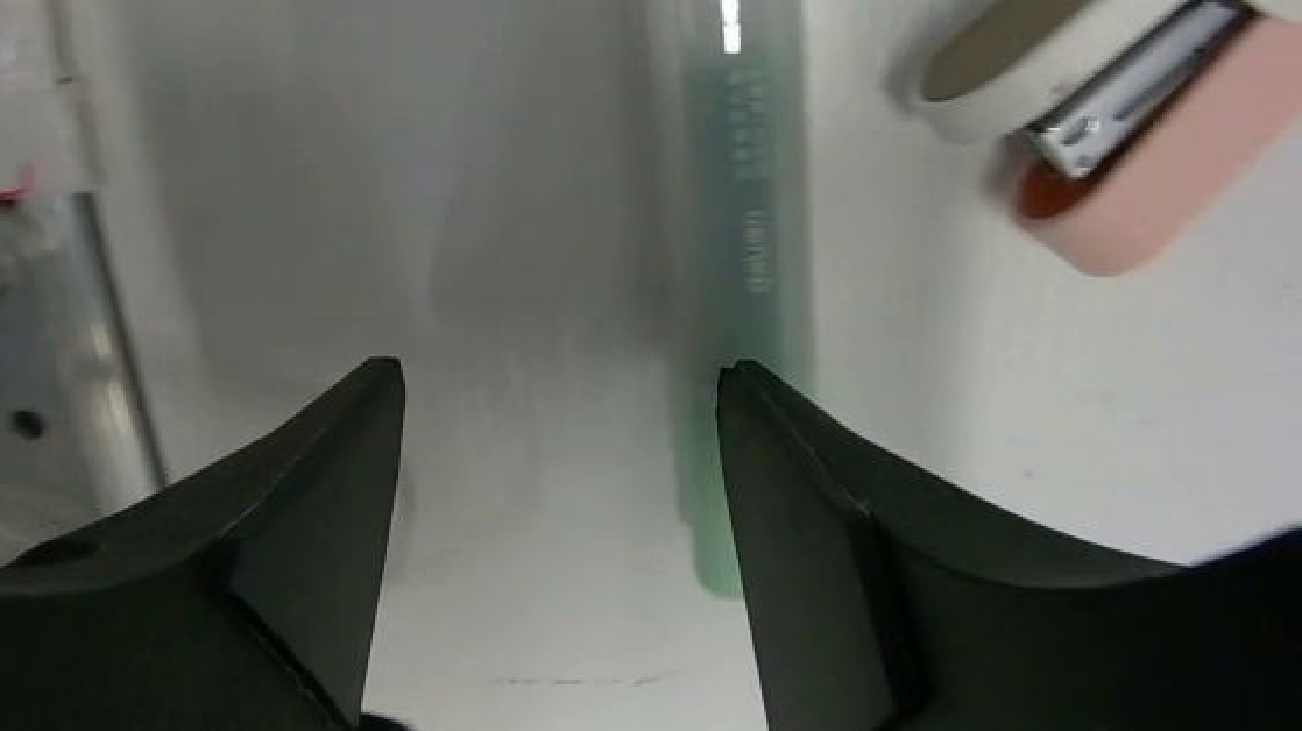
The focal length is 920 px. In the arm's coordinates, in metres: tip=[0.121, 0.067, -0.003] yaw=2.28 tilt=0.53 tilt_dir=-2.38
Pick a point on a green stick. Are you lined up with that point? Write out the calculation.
Green stick: at (732, 222)
Going straight down, the gripper lands at: (560, 336)
Offset right in the picture ≈ 0.029 m
Offset up in the picture ≈ 0.024 m
Picture right, in the arm's axes = (cos(yaw), sin(yaw)) = (cos(2.28), sin(2.28)) = (-0.651, 0.759)
Picture up, in the arm's axes = (-sin(yaw), cos(yaw)) = (-0.759, -0.651)
Move = offset right × picture right + offset up × picture up = 0.029 × (-0.651, 0.759) + 0.024 × (-0.759, -0.651) = (-0.037, 0.006) m
Goal = tip + move = (0.121, 0.067) + (-0.037, 0.006) = (0.084, 0.073) m
Length of the move = √((-0.037)² + 0.006²) = 0.037 m
Lined up (within 0.02 m)? 0.037 ≥ 0.02, so no
